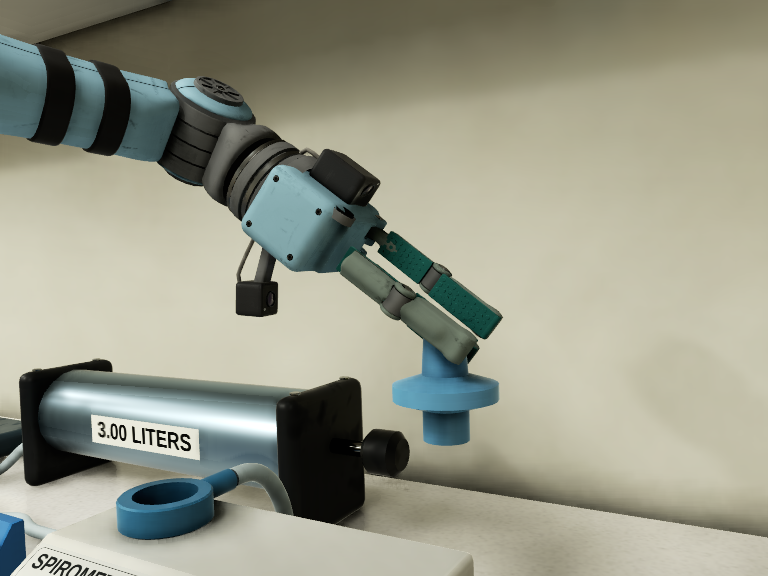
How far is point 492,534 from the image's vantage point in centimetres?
59.9

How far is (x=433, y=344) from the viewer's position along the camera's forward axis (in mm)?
395

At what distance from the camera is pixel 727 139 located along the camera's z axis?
590 mm

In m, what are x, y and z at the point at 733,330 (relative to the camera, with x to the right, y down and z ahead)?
(0.316, 0.038, 0.596)

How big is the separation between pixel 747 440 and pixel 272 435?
0.429m

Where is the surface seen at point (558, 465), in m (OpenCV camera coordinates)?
(0.181, 0.184, 0.684)

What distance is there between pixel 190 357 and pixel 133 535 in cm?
61.1

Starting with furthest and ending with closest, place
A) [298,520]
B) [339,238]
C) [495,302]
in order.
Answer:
1. [495,302]
2. [339,238]
3. [298,520]

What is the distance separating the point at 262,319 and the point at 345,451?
12.36 inches

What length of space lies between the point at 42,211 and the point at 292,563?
0.972 meters

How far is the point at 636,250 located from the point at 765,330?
130mm

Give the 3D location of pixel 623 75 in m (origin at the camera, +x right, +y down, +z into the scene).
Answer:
(0.229, -0.203, 0.631)

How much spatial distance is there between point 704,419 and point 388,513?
313mm

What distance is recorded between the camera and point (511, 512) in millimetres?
648

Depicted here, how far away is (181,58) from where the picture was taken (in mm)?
917

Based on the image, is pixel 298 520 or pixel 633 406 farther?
pixel 633 406

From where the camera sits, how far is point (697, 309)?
610 mm

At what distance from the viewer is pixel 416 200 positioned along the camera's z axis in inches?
29.45

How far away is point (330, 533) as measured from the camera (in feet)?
1.139

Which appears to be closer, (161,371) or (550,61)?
(550,61)

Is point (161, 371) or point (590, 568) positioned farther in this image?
point (161, 371)

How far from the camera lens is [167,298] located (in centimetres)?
95.7

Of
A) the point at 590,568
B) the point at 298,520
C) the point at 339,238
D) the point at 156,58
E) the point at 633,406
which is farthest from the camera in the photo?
the point at 156,58
